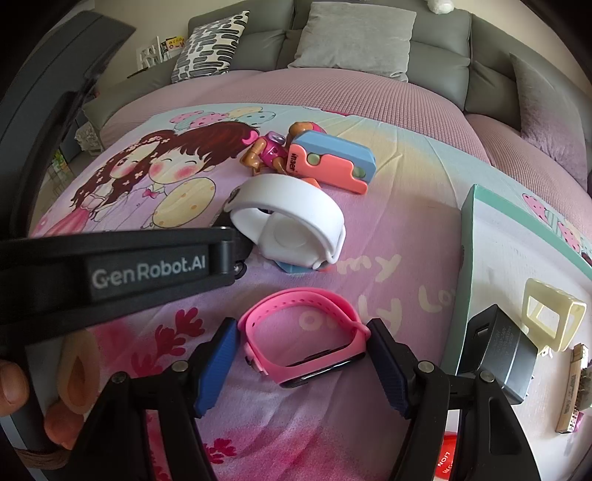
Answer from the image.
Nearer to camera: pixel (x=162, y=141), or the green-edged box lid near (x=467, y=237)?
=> The green-edged box lid near (x=467, y=237)
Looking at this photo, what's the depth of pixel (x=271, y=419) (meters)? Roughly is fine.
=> Around 0.10 m
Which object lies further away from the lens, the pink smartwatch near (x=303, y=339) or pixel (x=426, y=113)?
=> Pixel (x=426, y=113)
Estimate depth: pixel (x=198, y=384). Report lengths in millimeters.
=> Around 66 mm
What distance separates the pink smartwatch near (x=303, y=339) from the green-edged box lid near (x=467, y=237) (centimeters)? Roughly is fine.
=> Around 13 cm
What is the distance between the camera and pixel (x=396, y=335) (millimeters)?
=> Around 118 mm
